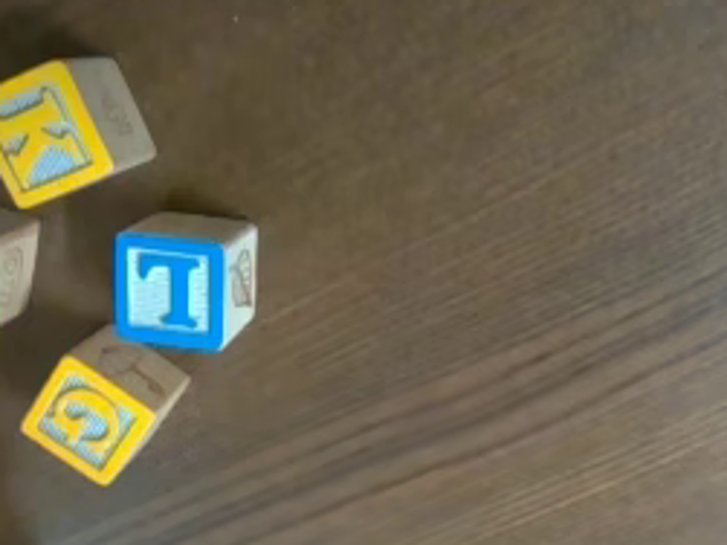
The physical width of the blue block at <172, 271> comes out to 3.0 cm.
